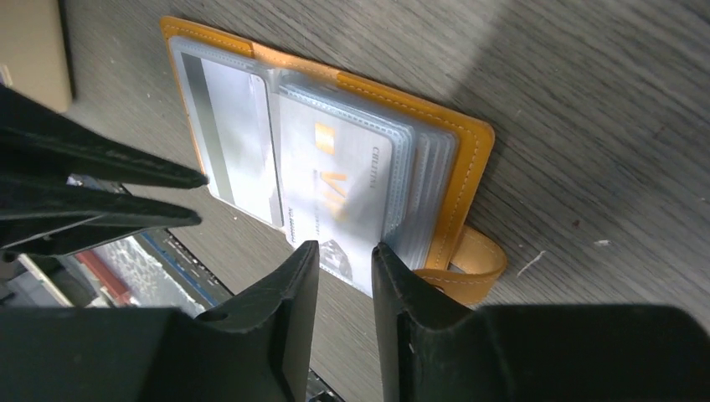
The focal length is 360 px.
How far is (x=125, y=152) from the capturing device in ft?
0.48

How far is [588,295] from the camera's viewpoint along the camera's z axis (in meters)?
0.12

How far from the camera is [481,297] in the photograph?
5.31 inches

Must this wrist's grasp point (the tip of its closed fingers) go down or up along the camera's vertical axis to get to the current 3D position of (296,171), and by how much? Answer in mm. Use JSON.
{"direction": "up", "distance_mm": 32}

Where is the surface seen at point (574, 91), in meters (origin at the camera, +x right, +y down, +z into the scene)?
(0.056, -0.029, 0.090)

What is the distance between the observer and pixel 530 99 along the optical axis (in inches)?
3.82

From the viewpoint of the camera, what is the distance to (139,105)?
0.24 meters

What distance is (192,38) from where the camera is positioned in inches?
6.36

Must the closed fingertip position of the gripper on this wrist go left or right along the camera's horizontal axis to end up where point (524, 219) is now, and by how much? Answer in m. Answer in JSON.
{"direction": "right", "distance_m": 0.060}

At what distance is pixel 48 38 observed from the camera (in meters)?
0.23

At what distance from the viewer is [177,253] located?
0.39 m

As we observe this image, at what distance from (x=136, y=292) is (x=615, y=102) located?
79.7 cm

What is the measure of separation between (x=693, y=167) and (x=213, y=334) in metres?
0.11

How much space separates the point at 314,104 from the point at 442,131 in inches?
1.78

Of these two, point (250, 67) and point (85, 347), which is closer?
point (85, 347)

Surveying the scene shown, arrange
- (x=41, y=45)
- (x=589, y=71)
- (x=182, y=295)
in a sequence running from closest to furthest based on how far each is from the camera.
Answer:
(x=589, y=71) < (x=41, y=45) < (x=182, y=295)

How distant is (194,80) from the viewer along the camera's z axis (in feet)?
0.54

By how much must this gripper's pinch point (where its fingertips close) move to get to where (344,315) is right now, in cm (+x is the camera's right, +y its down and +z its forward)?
(-0.1, 5.3, 8.5)

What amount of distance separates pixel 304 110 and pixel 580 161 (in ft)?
0.29

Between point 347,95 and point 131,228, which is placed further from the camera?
point 131,228

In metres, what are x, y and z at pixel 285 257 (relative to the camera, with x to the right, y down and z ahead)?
(-0.043, 0.034, 0.240)

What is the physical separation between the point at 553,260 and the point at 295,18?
122 mm

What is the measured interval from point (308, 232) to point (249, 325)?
0.358ft

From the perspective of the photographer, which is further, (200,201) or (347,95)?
(200,201)

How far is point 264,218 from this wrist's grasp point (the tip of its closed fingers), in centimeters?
6.7

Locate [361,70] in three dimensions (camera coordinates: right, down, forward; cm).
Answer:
(0.4, -4.6, 12.4)

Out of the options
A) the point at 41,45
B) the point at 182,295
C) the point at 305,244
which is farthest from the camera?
the point at 182,295
